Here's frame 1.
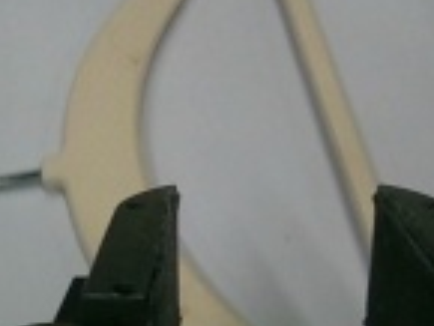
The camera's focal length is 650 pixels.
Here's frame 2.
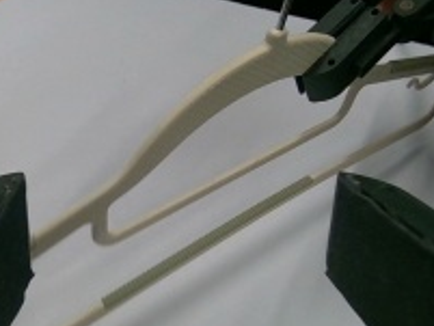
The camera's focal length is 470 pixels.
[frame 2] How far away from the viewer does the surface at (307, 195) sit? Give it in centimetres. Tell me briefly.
The camera is separated from the surface at (307, 195) by 33.3 centimetres.
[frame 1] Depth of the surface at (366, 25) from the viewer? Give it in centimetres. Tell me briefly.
From the lens, the surface at (366, 25) is about 18.2 centimetres away.
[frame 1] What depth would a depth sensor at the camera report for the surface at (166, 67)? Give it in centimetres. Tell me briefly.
Measured from the camera, the surface at (166, 67) is 17.5 centimetres away.
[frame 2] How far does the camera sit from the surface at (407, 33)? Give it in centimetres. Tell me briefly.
From the lens, the surface at (407, 33) is about 20.9 centimetres away.
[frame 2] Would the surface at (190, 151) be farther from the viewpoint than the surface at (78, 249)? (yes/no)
Yes.
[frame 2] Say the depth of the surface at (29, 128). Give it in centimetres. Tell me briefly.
The range from the camera to the surface at (29, 128) is 35.2 centimetres.
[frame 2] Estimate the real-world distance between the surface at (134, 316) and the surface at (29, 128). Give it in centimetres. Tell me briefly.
The straight-line distance between the surface at (134, 316) and the surface at (29, 128) is 18.5 centimetres.
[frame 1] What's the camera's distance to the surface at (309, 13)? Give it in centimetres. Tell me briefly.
The distance between the lens and the surface at (309, 13) is 18.5 centimetres.
